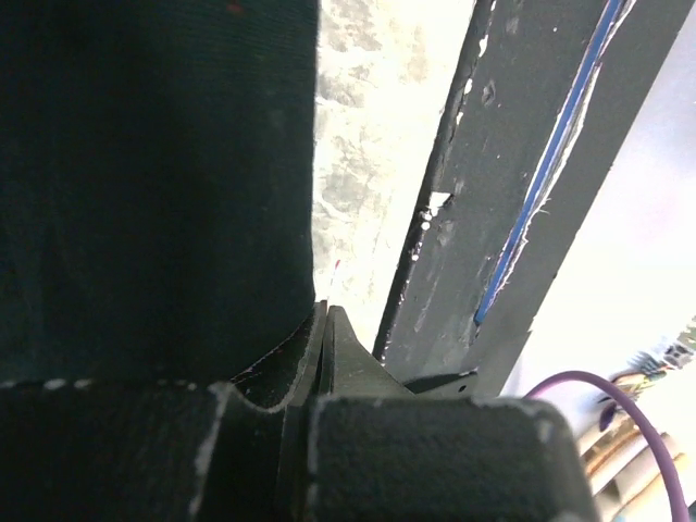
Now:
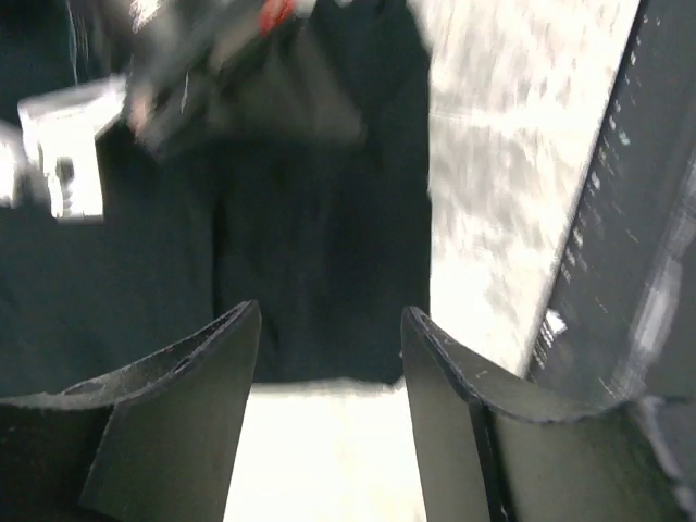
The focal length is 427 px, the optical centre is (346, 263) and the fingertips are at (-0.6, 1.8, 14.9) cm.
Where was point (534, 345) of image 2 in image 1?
[407, 241]
